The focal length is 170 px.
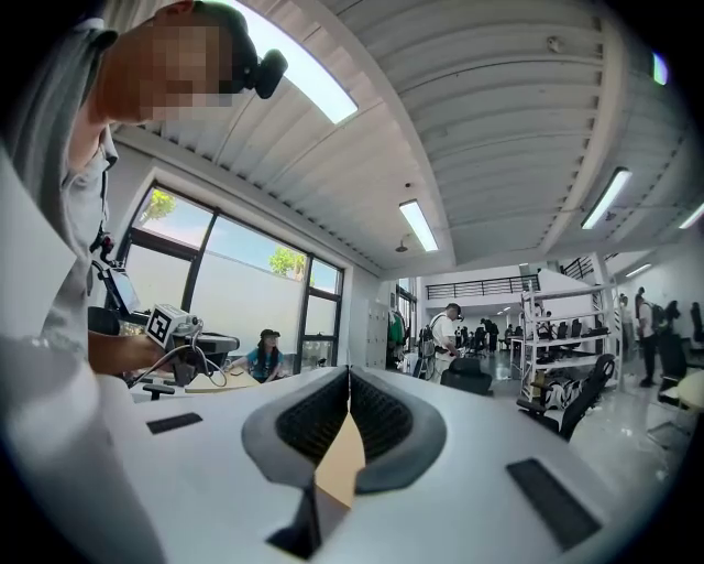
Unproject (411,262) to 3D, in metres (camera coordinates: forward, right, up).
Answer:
(3.745, 1.410, 0.521)

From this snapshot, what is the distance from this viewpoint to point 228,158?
4.327ft

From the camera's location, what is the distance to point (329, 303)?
3259 millimetres

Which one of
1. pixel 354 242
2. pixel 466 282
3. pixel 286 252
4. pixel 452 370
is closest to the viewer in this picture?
pixel 452 370

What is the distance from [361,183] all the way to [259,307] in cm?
210.2

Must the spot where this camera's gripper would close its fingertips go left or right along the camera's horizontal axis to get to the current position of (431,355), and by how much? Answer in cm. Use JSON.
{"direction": "right", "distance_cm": 96.4}

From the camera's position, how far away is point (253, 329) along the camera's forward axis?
208.4 centimetres

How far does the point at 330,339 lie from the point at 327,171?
2792 millimetres

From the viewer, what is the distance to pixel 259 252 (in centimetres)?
223.3

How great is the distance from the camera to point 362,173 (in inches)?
62.82

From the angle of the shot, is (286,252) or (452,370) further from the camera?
(286,252)

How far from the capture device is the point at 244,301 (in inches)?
79.88

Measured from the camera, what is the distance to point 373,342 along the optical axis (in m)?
3.06

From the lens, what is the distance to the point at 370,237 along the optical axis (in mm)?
2872

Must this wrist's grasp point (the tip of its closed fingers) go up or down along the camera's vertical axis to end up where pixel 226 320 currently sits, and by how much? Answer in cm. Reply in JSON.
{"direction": "down", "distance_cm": 38.8}

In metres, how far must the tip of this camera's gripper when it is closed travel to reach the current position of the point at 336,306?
3.34

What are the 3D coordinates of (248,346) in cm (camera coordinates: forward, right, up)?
(199.1, -140.5, -83.3)

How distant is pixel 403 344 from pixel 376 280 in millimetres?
1824

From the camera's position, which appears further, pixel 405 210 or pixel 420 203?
pixel 420 203

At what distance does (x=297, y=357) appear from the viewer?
8.304 ft

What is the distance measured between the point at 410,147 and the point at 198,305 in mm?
2700

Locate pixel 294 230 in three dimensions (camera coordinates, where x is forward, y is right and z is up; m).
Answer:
(2.323, -0.840, 0.799)

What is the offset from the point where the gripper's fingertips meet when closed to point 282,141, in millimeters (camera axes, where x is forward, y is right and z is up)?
(1122, -649, 1414)

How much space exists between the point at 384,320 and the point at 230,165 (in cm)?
358.3

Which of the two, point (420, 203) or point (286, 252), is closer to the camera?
point (420, 203)

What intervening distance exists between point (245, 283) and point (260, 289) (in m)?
0.22

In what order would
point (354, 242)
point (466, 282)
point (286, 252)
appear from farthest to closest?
point (466, 282), point (354, 242), point (286, 252)
